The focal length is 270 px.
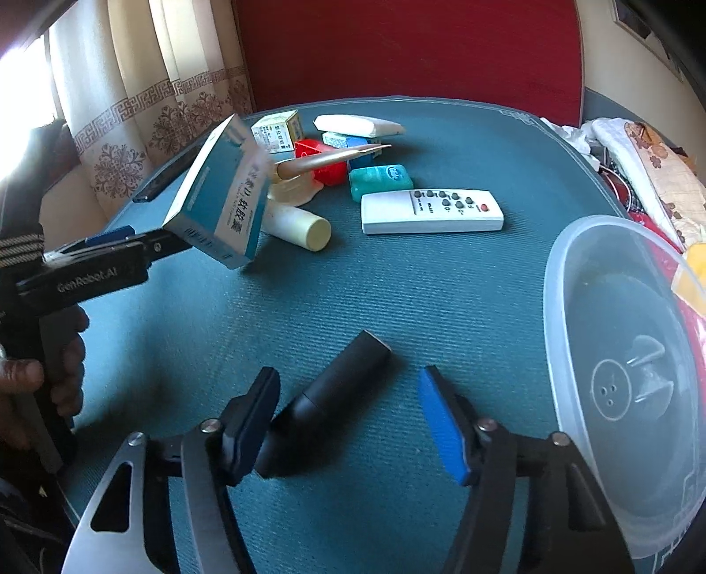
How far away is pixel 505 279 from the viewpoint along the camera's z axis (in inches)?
5.80

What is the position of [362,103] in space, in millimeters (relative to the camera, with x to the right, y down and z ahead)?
(29, -390, 426)

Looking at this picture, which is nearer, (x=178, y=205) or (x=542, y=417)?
(x=542, y=417)

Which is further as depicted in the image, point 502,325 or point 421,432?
point 502,325

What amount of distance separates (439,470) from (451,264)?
11.8 cm

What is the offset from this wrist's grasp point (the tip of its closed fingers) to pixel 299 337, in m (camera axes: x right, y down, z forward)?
(-0.027, -0.018, 0.016)

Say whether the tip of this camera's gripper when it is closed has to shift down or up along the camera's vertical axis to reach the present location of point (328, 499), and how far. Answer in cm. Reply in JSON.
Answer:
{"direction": "down", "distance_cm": 4.8}

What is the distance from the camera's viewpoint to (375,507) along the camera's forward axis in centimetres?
9.0

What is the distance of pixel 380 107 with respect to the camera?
38.9 centimetres

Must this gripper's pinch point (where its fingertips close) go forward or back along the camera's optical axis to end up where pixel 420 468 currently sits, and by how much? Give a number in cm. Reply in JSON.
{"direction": "back", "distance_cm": 3.1}

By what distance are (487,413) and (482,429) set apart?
0.043m

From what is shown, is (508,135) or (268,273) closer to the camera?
(268,273)

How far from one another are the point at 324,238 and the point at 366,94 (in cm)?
116.1

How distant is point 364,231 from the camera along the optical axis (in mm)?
183

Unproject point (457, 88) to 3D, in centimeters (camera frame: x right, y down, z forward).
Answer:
(49.3, -96.2, 85.6)

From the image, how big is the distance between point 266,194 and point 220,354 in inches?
4.62

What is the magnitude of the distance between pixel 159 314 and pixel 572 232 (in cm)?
29.0

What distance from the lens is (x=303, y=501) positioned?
0.095m

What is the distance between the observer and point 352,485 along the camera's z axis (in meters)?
0.098

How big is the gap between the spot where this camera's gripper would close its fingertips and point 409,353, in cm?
3.2

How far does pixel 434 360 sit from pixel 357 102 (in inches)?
20.58

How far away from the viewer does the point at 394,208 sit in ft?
0.587

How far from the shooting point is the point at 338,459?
0.106 meters

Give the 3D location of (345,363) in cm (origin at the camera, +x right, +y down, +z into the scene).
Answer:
(-0.1, 2.7, 11.8)

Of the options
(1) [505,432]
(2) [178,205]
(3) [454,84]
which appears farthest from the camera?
(3) [454,84]

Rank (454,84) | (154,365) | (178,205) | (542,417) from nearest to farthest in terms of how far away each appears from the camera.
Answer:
(542,417) → (178,205) → (154,365) → (454,84)

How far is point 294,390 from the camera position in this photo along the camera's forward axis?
0.128 metres
